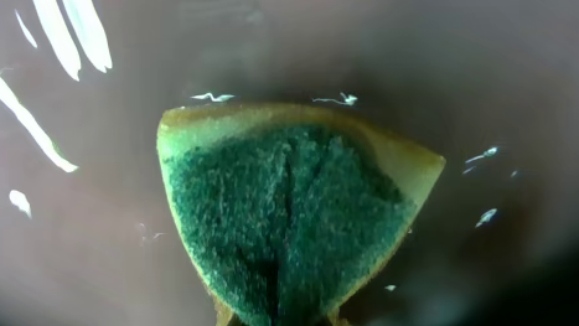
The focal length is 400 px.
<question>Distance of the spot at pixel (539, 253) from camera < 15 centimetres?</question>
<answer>Yes.</answer>
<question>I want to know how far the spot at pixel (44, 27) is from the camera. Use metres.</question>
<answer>0.088 metres.</answer>
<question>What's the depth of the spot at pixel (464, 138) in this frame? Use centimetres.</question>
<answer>9.4 centimetres.</answer>
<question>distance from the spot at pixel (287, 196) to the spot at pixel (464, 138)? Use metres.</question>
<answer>0.047 metres.</answer>
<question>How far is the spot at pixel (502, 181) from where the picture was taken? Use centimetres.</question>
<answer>9.8 centimetres.</answer>
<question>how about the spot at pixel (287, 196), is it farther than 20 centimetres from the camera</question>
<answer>No.</answer>
